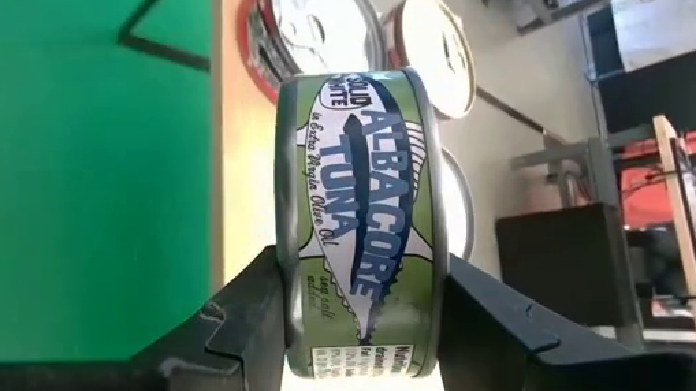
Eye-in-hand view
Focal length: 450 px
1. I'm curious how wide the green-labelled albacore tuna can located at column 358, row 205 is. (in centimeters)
roughly 3.3 centimeters
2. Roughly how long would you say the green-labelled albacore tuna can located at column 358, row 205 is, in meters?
roughly 0.068 meters
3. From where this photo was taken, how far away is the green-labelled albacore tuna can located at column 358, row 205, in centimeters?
roughly 8.8 centimeters
